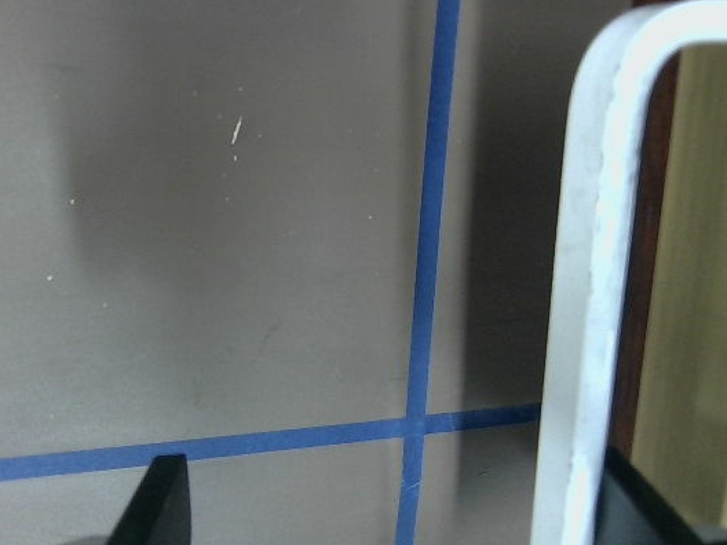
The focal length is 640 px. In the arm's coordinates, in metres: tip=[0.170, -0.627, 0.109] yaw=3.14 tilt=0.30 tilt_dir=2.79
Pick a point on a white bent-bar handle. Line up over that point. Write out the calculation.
White bent-bar handle: pixel (625, 55)
Going straight down, the gripper lands at: (282, 319)
Error right in the image ≈ 0.051 m
Error up in the image ≈ 0.097 m
Image right, in the arm's axes = (cos(yaw), sin(yaw)) = (cos(3.14), sin(3.14)) = (-1.000, 0.002)
Image up, in the arm's axes = (-sin(yaw), cos(yaw)) = (-0.002, -1.000)
Move = error right * image right + error up * image up = 0.051 * (-1.000, 0.002) + 0.097 * (-0.002, -1.000) = (-0.051, -0.097) m
New position = tip + move = (0.170, -0.627) + (-0.051, -0.097) = (0.119, -0.724) m
Distance to move = sqrt((-0.051)^2 + (-0.097)^2) = 0.110 m
Already lined up (within 0.02 m)? 0.110 >= 0.02, so no
